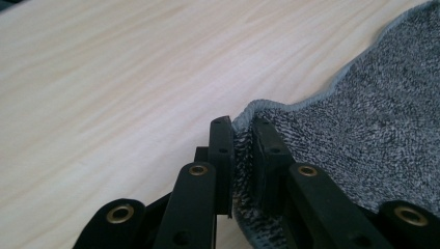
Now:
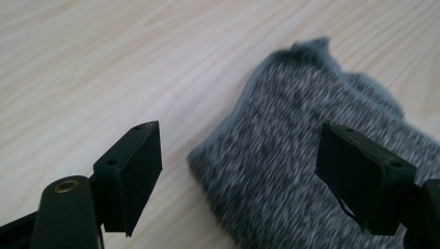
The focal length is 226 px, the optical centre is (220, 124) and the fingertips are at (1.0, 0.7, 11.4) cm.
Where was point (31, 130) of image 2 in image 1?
[160, 106]
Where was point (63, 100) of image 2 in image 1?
[184, 82]
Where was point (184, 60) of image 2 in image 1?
[282, 51]
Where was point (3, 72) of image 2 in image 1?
[134, 61]
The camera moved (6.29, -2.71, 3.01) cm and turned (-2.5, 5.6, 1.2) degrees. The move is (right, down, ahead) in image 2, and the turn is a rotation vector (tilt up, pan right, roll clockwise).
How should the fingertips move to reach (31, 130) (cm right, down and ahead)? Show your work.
Match in image 1: (160, 106)
Lens distortion: small
With the camera's turn undone = (160, 106) rotated by (2.5, -5.6, -1.2) degrees = (135, 97)
Shift in x = 135 - 31 = 104 px
Pixels from centre = 135 - 220 = -85 px
Depth = (focal length × move right - pixels from centre × move ahead) / shift = (226 × 6.29 - (-85) × 3.01) / 104 = (1421.54 - (-255.85)) / 104 = 1677.39 / 104 = 16.1 cm
Right of the camera ≈ -13.6 cm
Down from the camera ≈ 0.4 cm
From the fingertips = (right, down, depth) - fingertips = (-13.6, 0.4, 16.1) - (1.0, 0.7, 11.4) = (-14.6, -0.3, 4.7) cm
Would closing now pinch that exact spot? no
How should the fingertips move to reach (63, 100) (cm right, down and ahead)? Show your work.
Match in image 1: (184, 82)
Lens distortion: small
With the camera's turn undone = (184, 82) rotated by (2.5, -5.6, -1.2) degrees = (159, 72)
Shift in x = 159 - 63 = 96 px
Pixels from centre = 159 - 220 = -61 px
Depth = (focal length × move right - pixels from centre × move ahead) / shift = (226 × 6.29 - (-61) × 3.01) / 96 = (1421.54 - (-183.61)) / 96 = 1605.15 / 96 = 16.7 cm
Right of the camera = (x - centre x) × depth / focal length = (63 - 220) × 16.7 / 226 = -11.6 cm
Down from the camera = (y - centre y) × depth / focal length = (100 - 124) × 16.7 / 226 = -1.8 cm
From the fingertips = (right, down, depth) - fingertips = (-11.6, -1.8, 16.7) - (1.0, 0.7, 11.4) = (-12.6, -2.5, 5.3) cm
Would closing now pinch that exact spot? no
